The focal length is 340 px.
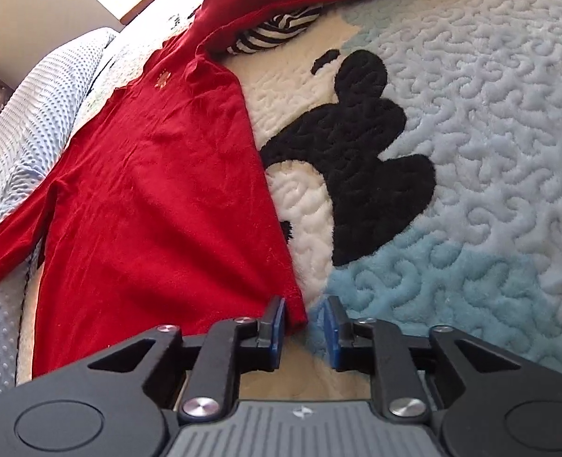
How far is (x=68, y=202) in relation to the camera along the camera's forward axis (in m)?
0.44

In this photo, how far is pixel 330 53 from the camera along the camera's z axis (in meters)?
0.26

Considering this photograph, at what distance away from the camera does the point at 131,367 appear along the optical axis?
73 mm

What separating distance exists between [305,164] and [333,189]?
32 millimetres

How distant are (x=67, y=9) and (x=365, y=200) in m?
2.02

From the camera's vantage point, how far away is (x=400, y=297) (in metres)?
0.15

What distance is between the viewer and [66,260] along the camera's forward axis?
371 mm

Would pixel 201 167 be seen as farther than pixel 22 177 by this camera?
No

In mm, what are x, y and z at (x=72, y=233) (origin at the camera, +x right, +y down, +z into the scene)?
(-267, 7, 388)

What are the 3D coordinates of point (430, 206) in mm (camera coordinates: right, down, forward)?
(75, -11, 163)

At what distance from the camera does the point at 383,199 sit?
0.588 feet

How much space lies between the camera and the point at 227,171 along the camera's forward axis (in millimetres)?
254

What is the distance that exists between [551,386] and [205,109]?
0.33m

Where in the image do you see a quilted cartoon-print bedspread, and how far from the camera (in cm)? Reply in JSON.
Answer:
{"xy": [504, 128], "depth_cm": 15.4}

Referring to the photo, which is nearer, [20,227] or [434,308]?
[434,308]

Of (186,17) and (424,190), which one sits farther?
(186,17)

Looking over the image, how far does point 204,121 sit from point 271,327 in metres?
0.26

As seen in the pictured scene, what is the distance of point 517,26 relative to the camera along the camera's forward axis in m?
0.17
